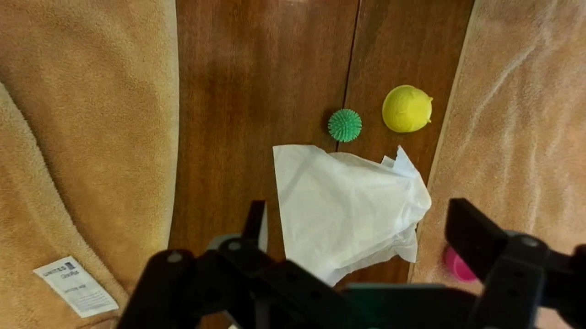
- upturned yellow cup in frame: yep
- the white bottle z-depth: no white bottle in this image
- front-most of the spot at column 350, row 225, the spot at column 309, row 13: the spot at column 309, row 13
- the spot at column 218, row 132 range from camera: 15.3 inches
